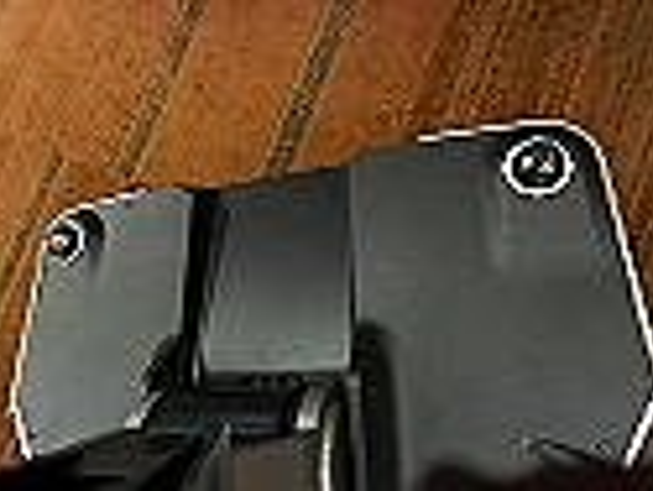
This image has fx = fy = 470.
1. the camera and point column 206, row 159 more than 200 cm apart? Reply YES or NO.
NO
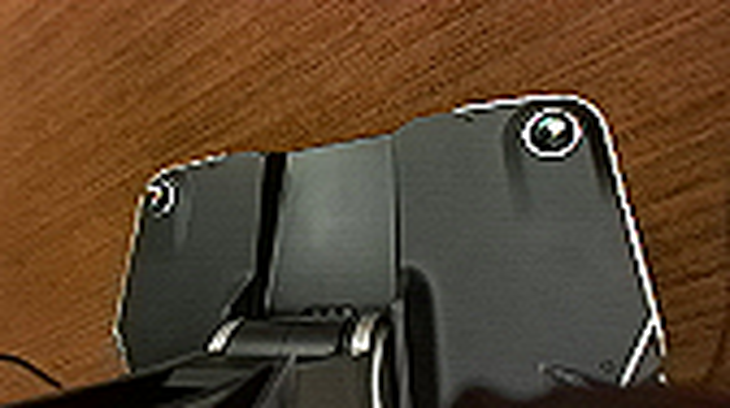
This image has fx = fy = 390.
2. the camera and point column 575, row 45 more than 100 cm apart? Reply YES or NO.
NO
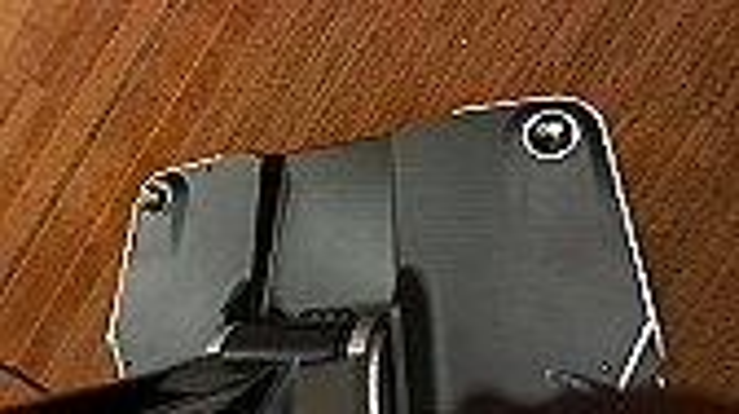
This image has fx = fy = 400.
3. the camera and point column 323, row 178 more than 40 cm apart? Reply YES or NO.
YES
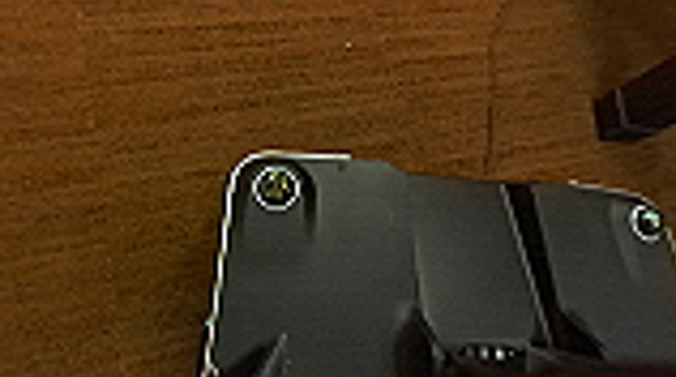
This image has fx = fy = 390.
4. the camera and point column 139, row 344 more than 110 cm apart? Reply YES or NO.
NO
